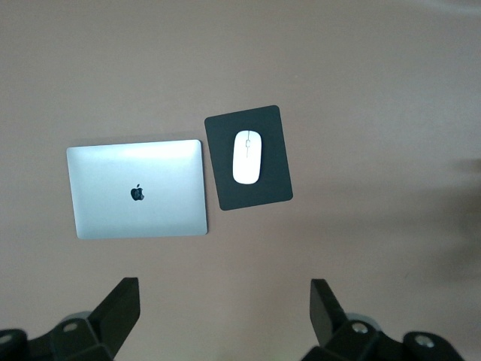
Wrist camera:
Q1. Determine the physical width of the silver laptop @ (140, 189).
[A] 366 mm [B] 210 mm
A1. [B] 210 mm

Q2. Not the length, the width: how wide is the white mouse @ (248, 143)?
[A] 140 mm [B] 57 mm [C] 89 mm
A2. [B] 57 mm

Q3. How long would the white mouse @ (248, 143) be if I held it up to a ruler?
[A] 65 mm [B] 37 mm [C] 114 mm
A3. [C] 114 mm

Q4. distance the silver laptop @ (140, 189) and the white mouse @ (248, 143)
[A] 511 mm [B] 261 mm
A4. [B] 261 mm

